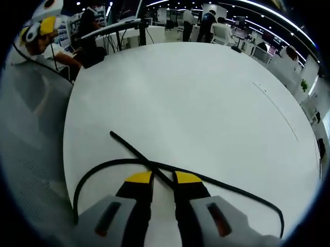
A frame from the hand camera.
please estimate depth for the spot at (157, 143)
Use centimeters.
14.8 centimeters.

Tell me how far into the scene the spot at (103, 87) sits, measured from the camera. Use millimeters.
225 millimeters.

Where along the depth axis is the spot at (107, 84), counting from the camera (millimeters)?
232 millimeters.

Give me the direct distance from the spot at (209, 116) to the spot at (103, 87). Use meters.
0.244 meters.

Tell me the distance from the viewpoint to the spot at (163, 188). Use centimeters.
11.4 centimeters.

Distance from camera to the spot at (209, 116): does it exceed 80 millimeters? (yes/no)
Yes.

